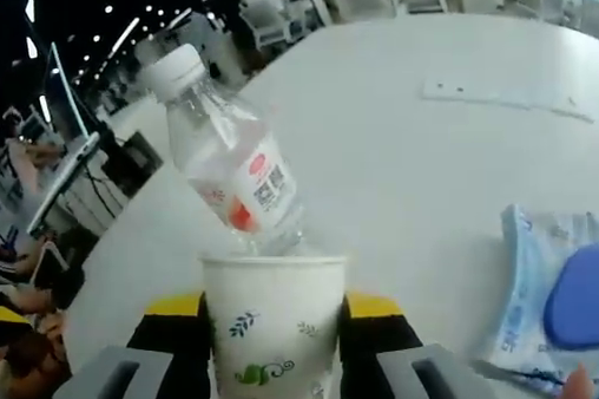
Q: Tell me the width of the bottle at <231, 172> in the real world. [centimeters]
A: 5.6 centimeters
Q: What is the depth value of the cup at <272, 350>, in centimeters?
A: 7.7 centimeters
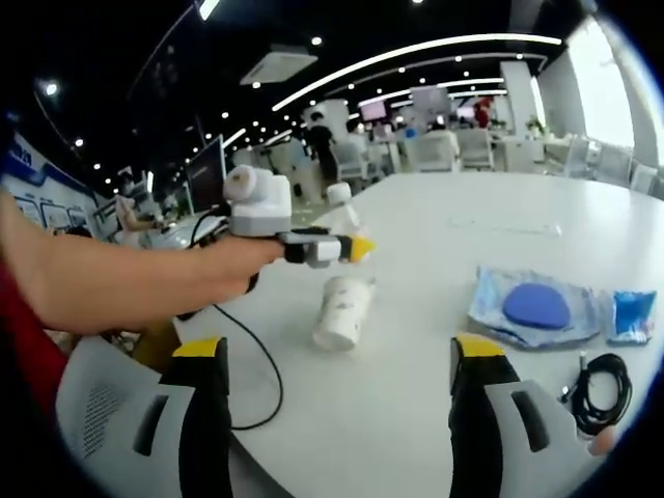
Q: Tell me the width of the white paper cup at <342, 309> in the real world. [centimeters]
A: 5.7 centimeters
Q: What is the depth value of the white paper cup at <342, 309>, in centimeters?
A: 25.6 centimeters
